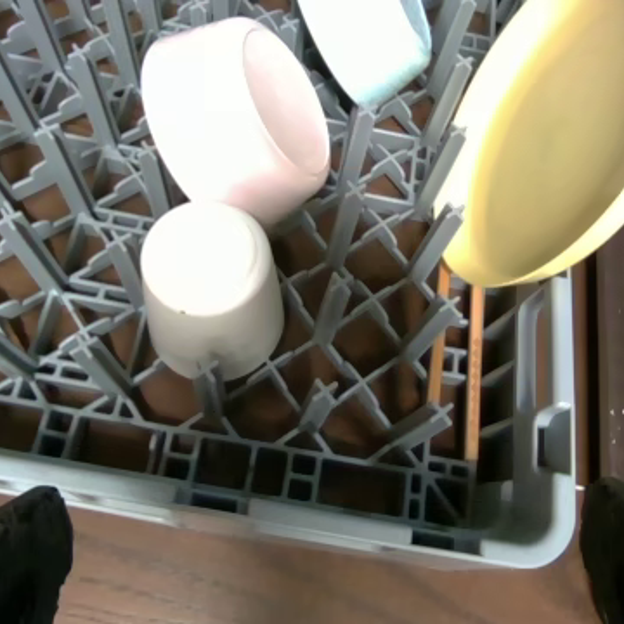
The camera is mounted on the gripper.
How deep is the blue bowl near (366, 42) relative to the fingertips, in the gripper's pointing direction, in mm? -> 293
How deep is the plate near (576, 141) relative to the fingertips, in the gripper's pointing direction, in mm? -> 232
How deep is the chopsticks relative to the fingertips, in the gripper's pointing direction, in mm? -> 214
How much lateral travel brings the tool tip in line with the chopsticks, in mm? Positive means right. -> 90
wrist view, fingers at the plate, up or down? -> up
Please report the up or down distance, in the wrist camera image, between the gripper's pointing line and the blue bowl. Give it in mm. Use signs: + is up. -> 70
lateral offset of the blue bowl from the gripper fingers, in mm? Use signs: + is right. -> 27
If I wanted my jaws lined up with the plate, how far would I slide sideways, in mm? Use signs: + is right. -> 134
